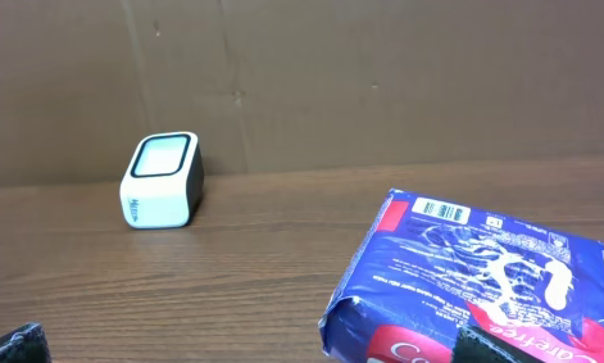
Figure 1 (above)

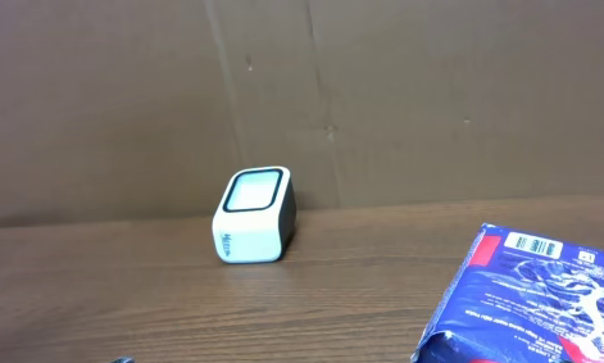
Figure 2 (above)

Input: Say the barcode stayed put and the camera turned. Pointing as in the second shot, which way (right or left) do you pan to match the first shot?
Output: Right
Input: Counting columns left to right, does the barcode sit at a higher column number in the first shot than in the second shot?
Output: No
